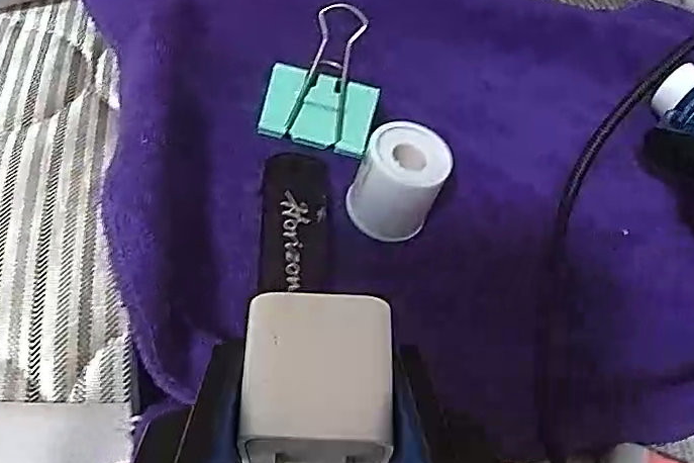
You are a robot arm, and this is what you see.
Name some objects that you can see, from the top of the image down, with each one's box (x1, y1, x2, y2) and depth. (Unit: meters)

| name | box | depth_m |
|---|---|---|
| teal binder clip | [257, 3, 380, 158] | 0.234 |
| white paper roll | [345, 121, 453, 243] | 0.213 |

